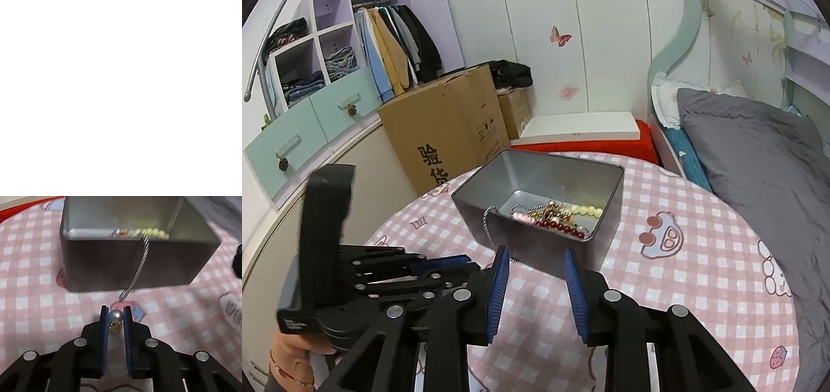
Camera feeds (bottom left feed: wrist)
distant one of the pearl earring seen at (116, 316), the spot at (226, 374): pearl earring seen at (116, 316)
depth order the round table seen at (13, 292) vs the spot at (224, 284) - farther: spot at (224, 284)
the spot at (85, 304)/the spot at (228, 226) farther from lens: spot at (228, 226)
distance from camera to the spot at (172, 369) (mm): 65
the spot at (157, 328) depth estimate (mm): 147
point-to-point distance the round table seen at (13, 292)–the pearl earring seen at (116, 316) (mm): 101
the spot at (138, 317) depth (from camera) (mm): 150
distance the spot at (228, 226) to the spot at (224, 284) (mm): 786
